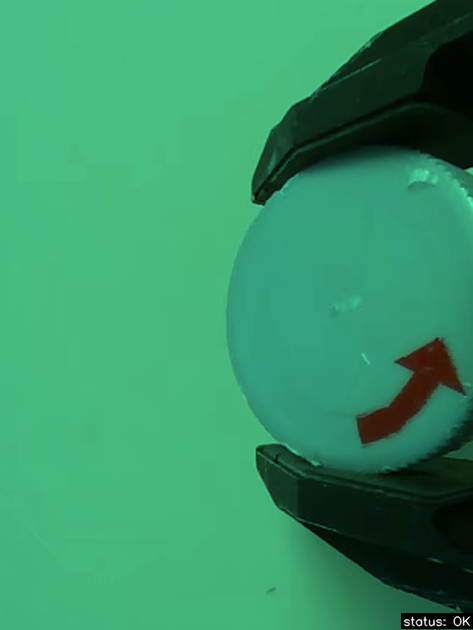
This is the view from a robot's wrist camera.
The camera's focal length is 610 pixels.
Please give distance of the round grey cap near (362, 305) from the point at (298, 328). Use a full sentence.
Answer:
The segment joining the round grey cap near (362, 305) and the point at (298, 328) has a length of 0.012 m.
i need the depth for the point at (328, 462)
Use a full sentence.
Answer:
The camera sees the point at (328, 462) at a depth of 0.097 m.
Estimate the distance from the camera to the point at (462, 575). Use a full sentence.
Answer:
The distance between the lens and the point at (462, 575) is 0.074 m.
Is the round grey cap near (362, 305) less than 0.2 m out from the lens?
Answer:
yes
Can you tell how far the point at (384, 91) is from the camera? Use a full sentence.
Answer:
The camera depth at the point at (384, 91) is 0.086 m.
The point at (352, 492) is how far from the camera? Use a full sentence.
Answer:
From where the picture was taken, the point at (352, 492) is about 0.089 m away.
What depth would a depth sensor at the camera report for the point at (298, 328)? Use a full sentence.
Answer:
The camera is separated from the point at (298, 328) by 0.098 m.
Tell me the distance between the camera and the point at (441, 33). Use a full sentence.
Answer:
From the lens, the point at (441, 33) is about 0.079 m away.
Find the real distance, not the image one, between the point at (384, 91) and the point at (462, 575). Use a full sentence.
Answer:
The real-world distance between the point at (384, 91) and the point at (462, 575) is approximately 0.066 m.
